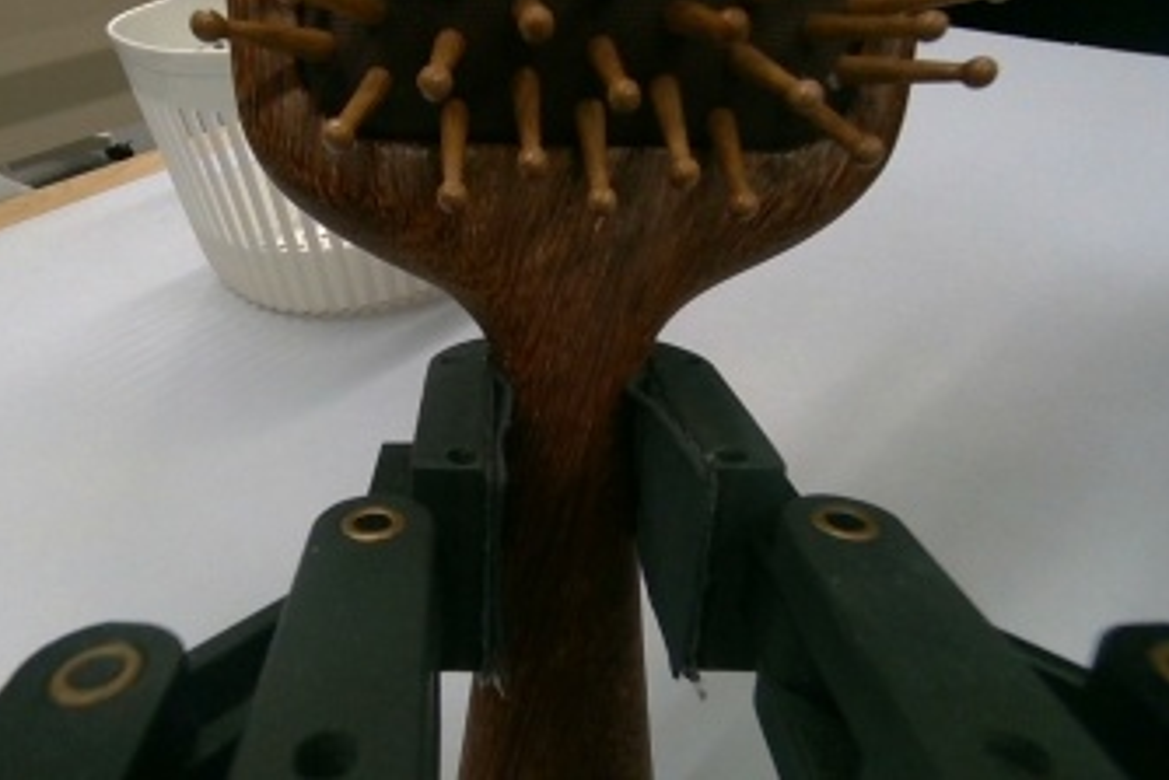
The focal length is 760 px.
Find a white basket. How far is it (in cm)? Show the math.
Position in the image: (281, 264)
Edge pixels: (133, 7), (348, 314)
Span in pixels = √((348 − 133)² + (314 − 7)²) = 375 px
Physical span ≈ 13.3 cm
Depth = focal length × physical span ÷ span in pixels = 760 × 13.3 ÷ 375 = 27.0 cm
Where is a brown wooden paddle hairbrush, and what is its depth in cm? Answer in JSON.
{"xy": [575, 120], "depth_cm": 8.0}
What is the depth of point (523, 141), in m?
0.077
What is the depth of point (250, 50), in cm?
8.5
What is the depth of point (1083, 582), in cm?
17.3
